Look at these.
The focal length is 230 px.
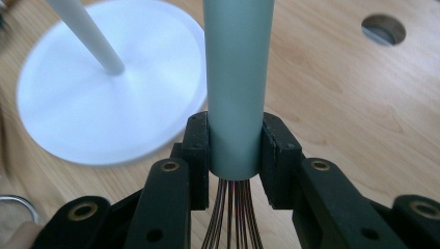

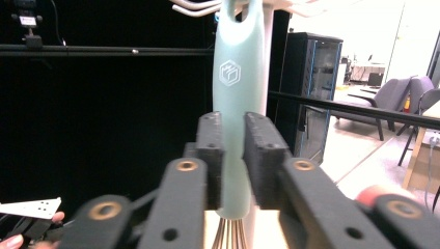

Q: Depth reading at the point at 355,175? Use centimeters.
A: 198.3
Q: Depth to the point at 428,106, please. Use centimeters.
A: 176.5
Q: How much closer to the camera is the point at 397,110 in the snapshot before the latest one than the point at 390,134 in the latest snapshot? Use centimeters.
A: 272.2
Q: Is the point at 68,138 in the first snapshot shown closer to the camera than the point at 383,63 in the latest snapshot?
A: yep
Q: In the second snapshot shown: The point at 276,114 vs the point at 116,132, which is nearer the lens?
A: point at 116,132
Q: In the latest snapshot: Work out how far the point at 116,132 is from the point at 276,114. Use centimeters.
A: 99.7
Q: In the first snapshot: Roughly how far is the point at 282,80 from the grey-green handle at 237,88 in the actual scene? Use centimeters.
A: 17.8
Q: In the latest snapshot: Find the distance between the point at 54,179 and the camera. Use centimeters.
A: 103.2
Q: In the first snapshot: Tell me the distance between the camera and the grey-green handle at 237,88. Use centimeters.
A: 7.9
